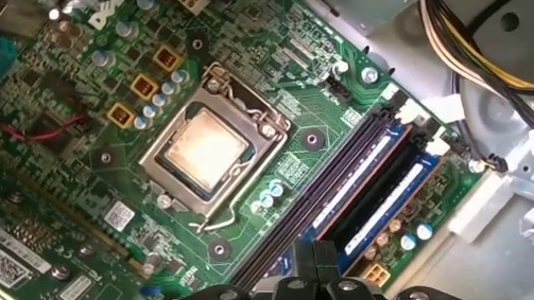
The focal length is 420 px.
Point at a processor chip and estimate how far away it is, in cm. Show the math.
Position in the image: (206, 135)
Edge pixels: (185, 175), (225, 125)
Apparent size = √((225 - 185)² + (175 - 125)²) = 64 px
True size ≈ 3.2 cm
Distance from the camera = focal length · true size / apparent size = 420 · 3.2 / 64 = 21.0 cm
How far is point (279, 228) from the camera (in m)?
0.211
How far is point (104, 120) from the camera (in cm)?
21.4
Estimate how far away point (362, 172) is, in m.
0.188
